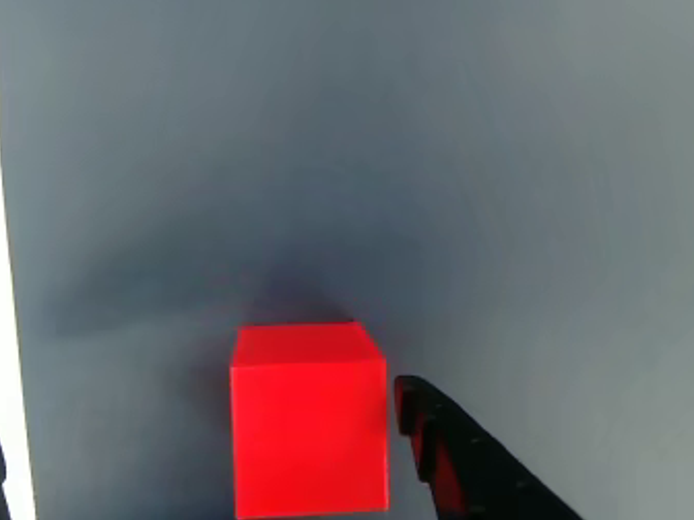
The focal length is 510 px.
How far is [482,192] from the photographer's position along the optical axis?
0.178 m

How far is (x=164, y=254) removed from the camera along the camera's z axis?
0.170 meters

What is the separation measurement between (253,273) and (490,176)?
88 mm

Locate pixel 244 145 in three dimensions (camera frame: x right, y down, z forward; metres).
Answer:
(-0.035, -0.039, 0.168)

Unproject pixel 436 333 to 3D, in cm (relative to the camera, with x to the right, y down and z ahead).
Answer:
(3.1, 2.5, 18.2)

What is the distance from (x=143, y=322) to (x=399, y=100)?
11.6 centimetres

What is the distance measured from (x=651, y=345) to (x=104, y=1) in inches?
8.73

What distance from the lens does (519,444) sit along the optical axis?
0.621 ft

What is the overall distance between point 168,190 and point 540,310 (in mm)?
135

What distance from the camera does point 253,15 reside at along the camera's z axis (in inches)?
6.43

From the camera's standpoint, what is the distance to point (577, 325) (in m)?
0.186

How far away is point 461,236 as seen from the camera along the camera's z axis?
0.179m

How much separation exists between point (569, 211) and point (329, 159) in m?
0.084

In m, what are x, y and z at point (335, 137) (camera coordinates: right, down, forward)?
(-0.004, -0.042, 0.171)

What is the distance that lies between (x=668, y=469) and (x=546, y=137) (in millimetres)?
126

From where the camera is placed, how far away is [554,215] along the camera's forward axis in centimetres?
18.1

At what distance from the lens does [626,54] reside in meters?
0.174

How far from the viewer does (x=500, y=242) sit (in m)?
0.180
